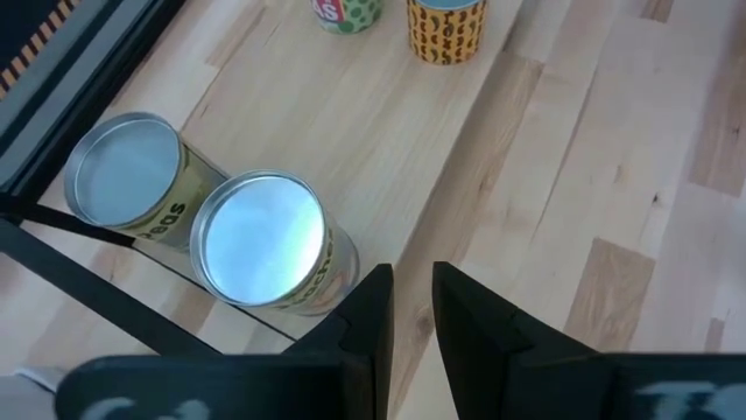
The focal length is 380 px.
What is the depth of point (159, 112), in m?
0.390
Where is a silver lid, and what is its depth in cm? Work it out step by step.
Location: (258, 229)
Opposite edges: (258, 170), (258, 305)
Apparent size = 305 - 170 = 135 px
Actual size ≈ 6.7 cm
Distance = focal length · actual size / apparent size = 380 · 6.7 / 135 = 18.9 cm
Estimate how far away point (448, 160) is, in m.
0.289
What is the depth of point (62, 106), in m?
0.381
